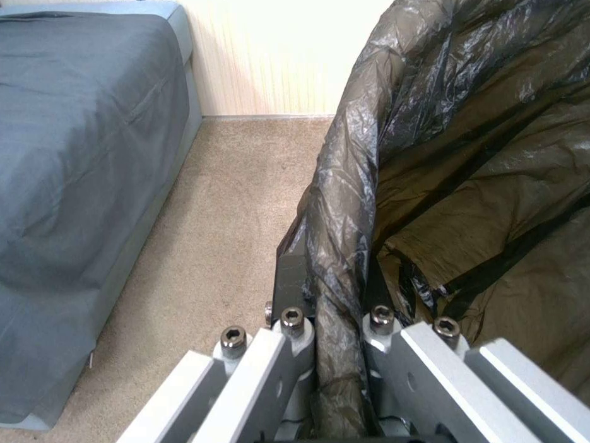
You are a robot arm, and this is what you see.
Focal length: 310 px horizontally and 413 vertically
**Question:** Estimate the distance between the camera and the surface at (316, 53). [inches] A rough figure will do. Answer in JSON.
**Answer:** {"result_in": 36}

**Question:** What distance separates the surface at (57, 41) from the camera, in inches? A rough figure will do. Answer in JSON.
**Answer:** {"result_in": 27}

**Question:** What is the distance between the camera and the surface at (301, 81), in inches? A rough figure will do. Answer in JSON.
**Answer:** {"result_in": 39}

**Question:** Of the two, the surface at (262, 158) and the surface at (74, 199), which is closest to the camera? Answer in JSON.
**Answer:** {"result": "surface at (74, 199)"}

